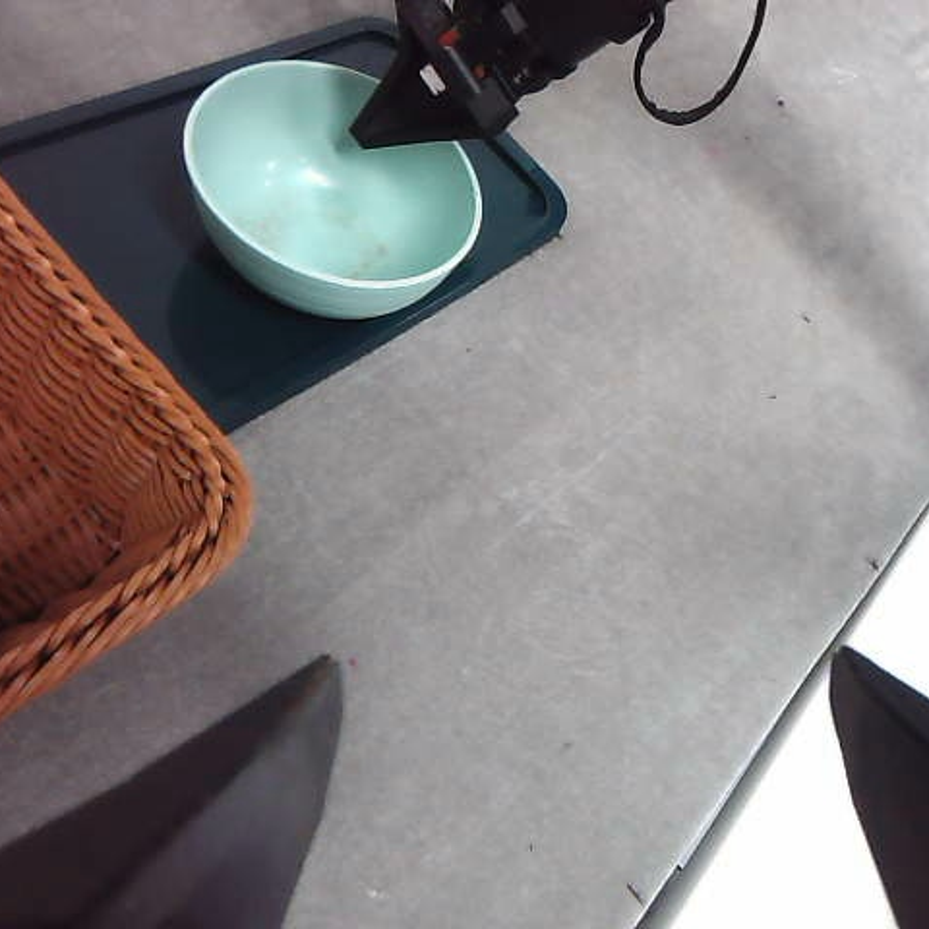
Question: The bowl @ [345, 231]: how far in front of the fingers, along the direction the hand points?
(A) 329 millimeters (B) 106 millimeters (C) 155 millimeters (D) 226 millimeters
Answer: A

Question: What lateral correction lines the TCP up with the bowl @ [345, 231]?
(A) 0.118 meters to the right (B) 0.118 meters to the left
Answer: B

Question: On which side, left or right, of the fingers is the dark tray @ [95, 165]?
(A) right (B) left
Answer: B

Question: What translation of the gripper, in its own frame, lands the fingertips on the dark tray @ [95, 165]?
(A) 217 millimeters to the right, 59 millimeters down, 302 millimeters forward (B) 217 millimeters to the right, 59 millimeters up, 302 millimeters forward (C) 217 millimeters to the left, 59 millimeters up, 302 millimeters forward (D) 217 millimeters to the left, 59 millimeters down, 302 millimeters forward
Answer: C

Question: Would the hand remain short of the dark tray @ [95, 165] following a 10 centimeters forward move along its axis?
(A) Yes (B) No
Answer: A

